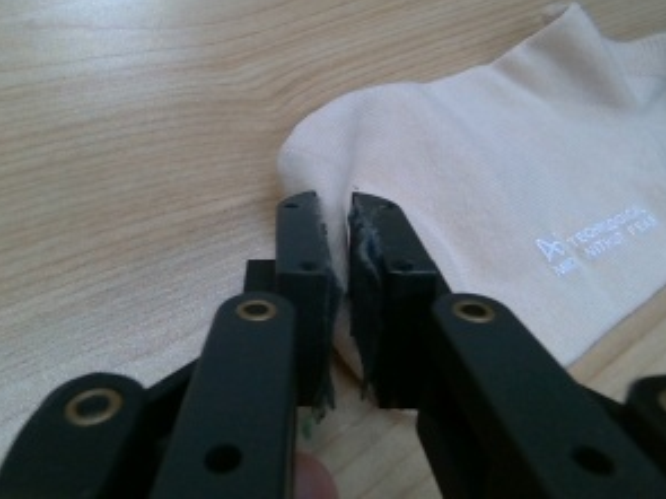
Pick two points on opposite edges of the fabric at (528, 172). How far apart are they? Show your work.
Physical size ≈ 8.3 cm
Edges: (459, 75), (628, 312)
Apparent size = √((628 − 459)² + (312 − 75)²) = 291 px
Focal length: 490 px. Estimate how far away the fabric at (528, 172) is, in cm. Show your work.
Distance from the camera = focal length × physical size / apparent size = 490 × 8.3 / 291 = 14.0 cm
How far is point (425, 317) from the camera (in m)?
0.073
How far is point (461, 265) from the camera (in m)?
0.105
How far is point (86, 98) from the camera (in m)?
0.127
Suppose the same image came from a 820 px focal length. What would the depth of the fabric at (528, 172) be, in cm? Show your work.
Distance from the camera = focal length × physical size / apparent size = 820 × 8.3 / 291 = 23.4 cm
